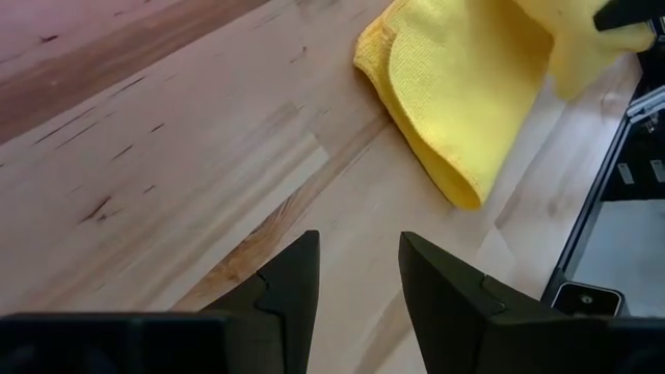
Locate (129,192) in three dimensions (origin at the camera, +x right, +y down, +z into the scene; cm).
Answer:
(-9.0, 0.1, 14.6)

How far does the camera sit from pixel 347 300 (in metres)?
0.20

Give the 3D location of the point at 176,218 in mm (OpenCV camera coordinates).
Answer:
(-73, 13, 155)

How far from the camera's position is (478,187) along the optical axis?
0.24 m

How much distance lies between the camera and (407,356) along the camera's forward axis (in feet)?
0.73

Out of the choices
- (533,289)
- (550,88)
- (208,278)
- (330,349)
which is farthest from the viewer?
(550,88)

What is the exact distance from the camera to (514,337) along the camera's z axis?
5.1 cm

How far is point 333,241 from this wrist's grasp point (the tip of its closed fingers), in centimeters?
9.0

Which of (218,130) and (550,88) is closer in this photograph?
(218,130)

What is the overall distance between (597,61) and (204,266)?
283mm

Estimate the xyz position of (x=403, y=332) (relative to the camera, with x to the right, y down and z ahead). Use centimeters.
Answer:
(4.6, 9.4, 22.1)

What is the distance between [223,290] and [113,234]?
0.05 meters

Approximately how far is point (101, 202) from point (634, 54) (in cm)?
65.7

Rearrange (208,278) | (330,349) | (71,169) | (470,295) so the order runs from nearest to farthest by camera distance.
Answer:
(470,295) → (71,169) → (208,278) → (330,349)

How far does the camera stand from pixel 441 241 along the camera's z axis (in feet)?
0.80

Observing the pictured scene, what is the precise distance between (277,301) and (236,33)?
15.8 centimetres

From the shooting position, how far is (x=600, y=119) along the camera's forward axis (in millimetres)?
403

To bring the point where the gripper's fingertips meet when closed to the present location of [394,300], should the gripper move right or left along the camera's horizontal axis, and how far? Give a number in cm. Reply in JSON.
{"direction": "right", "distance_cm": 2.9}

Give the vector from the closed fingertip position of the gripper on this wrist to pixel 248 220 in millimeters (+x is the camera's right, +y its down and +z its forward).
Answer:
(-54, -4, 63)

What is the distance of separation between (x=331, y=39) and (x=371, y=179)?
0.09 m

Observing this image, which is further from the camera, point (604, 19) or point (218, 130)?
point (604, 19)

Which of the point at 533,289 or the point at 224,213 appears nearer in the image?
the point at 224,213

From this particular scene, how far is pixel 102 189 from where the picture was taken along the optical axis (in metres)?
0.14

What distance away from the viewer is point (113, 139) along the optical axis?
14.4 centimetres

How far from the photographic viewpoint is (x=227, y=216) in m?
0.17

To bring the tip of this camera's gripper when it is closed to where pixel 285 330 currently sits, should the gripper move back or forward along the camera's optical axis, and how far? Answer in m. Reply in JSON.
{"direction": "back", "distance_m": 0.053}

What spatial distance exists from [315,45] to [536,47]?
0.21 meters
